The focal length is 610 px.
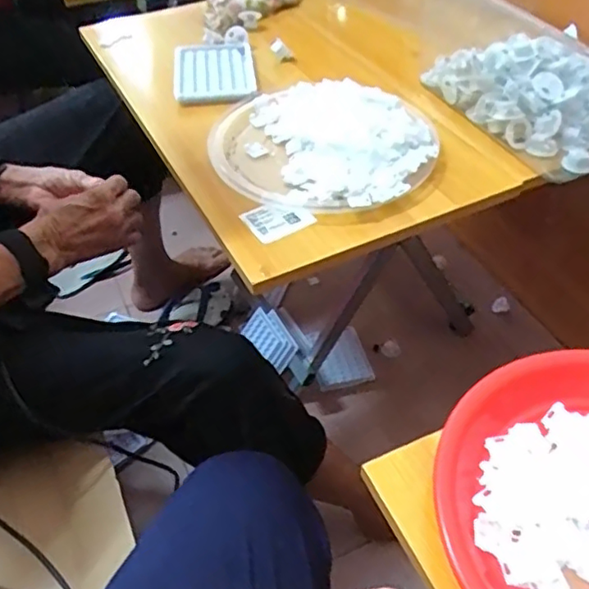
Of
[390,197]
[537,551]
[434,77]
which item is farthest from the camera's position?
[434,77]

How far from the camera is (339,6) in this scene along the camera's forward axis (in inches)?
42.22

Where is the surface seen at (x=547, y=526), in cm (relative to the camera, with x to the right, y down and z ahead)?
(14.9, 13.7, 36.2)

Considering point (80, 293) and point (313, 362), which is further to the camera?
point (80, 293)

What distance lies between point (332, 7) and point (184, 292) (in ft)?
1.97

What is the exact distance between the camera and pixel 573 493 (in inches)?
14.77

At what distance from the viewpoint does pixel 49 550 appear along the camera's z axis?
0.59 metres

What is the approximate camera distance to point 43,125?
2.672 ft

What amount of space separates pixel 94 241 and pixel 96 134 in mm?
269

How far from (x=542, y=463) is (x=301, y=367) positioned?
641 mm

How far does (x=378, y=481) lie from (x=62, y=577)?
36.1 cm

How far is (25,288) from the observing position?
595 mm

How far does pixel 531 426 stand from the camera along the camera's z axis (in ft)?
1.36

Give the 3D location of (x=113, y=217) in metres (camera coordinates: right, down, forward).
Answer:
(-0.189, -0.080, 0.643)

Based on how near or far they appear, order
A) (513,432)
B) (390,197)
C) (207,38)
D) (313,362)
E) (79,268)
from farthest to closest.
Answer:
(79,268)
(313,362)
(207,38)
(390,197)
(513,432)

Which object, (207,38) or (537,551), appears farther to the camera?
(207,38)

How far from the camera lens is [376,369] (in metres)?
1.09

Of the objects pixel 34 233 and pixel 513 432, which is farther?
pixel 34 233

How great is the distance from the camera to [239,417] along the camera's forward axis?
2.051 ft

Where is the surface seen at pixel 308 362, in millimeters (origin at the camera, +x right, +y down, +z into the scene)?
(22, 111, 994)

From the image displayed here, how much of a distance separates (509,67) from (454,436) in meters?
0.47

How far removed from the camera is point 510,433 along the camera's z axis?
1.346ft

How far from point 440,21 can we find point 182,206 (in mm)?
677
